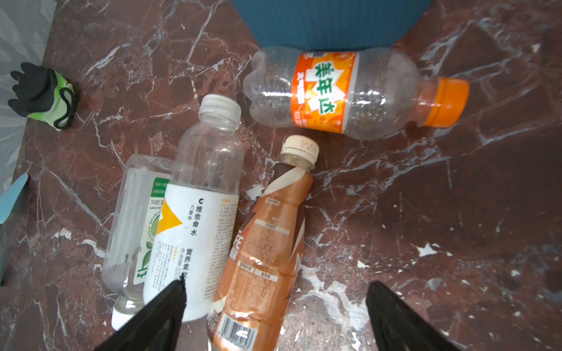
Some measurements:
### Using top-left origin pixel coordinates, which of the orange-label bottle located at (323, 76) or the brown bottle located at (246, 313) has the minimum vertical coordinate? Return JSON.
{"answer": "the orange-label bottle"}

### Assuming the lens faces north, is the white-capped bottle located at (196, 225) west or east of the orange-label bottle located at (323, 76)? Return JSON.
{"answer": "west"}

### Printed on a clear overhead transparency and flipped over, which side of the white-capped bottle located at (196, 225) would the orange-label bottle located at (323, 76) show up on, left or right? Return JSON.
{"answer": "left"}

